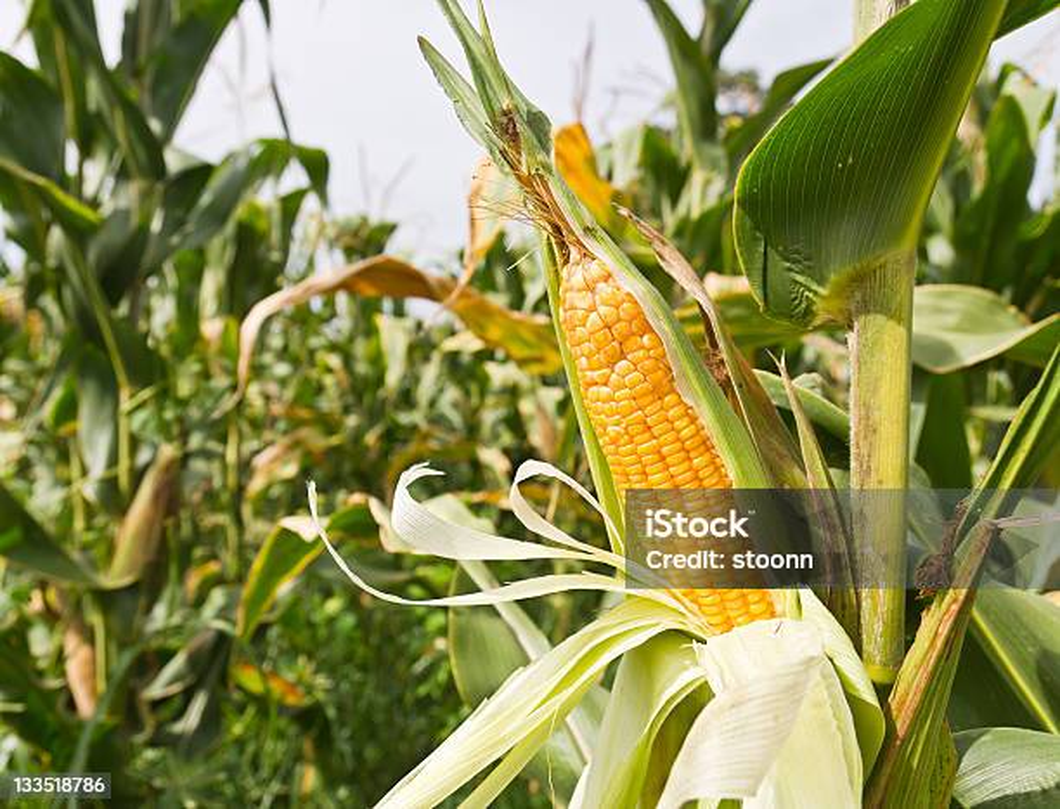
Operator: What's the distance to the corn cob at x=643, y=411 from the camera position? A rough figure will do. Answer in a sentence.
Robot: The range from the camera to the corn cob at x=643, y=411 is 56 centimeters.
